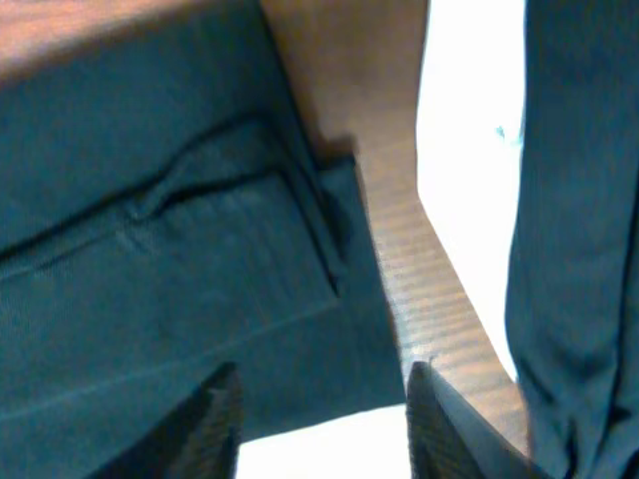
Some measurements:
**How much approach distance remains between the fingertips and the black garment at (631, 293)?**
For the fingertips to be even with the black garment at (631, 293), the arm must advance 66 mm.

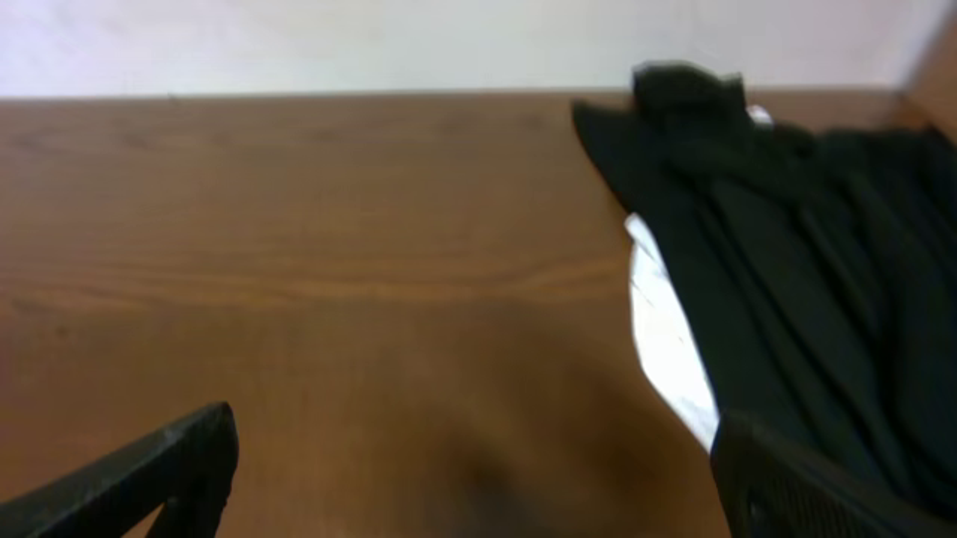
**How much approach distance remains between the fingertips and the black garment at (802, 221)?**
For the fingertips to be even with the black garment at (802, 221), the arm must advance 242 mm.

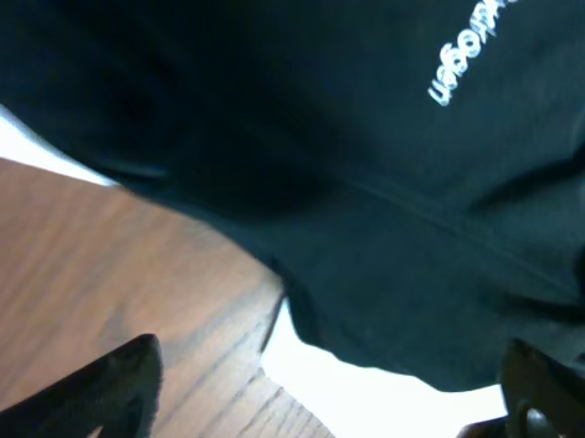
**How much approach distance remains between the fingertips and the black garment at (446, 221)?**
For the fingertips to be even with the black garment at (446, 221), the arm must advance 93 mm.

